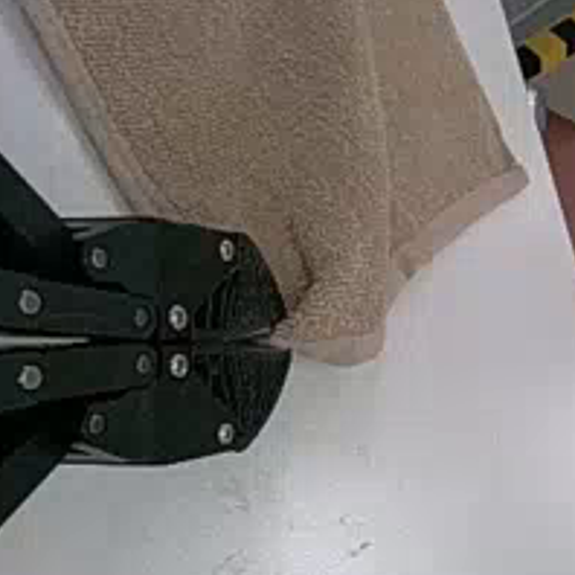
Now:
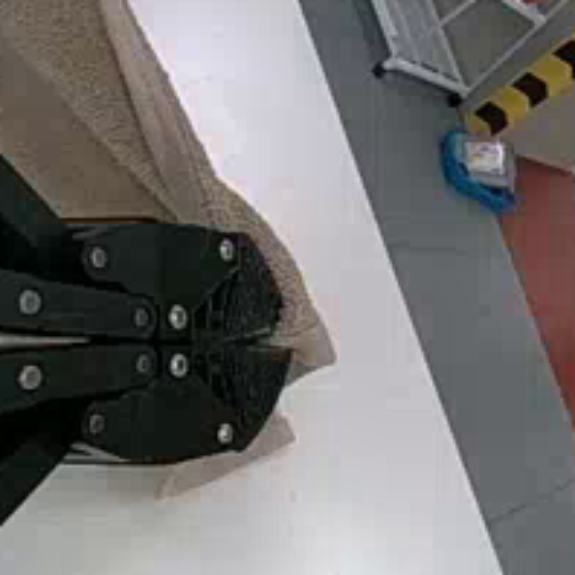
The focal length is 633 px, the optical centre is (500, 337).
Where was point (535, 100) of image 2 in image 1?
[573, 49]
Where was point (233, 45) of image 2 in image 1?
out of view
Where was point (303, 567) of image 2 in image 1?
[516, 510]
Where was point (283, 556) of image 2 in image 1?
[500, 495]
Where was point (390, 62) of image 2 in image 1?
out of view
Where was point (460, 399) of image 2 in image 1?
hidden
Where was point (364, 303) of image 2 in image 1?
[540, 224]
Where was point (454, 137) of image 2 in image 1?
hidden
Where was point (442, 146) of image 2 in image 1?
hidden
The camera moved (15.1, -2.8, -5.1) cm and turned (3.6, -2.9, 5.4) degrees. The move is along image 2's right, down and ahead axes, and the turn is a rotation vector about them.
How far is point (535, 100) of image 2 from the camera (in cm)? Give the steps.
In image 1: (573, 49)
Lens distortion: small
With the camera's turn undone = (573, 49) rotated by (-3.6, 2.9, -5.4) degrees = (578, 87)
Parallax in x = 578 - 535 = 43 px
Pixels from centre = 578 - 500 = 78 px
Depth = (focal length * move right - pixels from centre * move ahead) / parallax = (633 * 15.1 - 78 * (-5.1)) / 43 = (9558.3 - (-397.8)) / 43 = 9956.1 / 43 = 231.5 cm
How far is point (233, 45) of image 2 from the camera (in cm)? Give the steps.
In image 1: out of view, so can't triangulate
Estimated depth ~ 49.4 cm
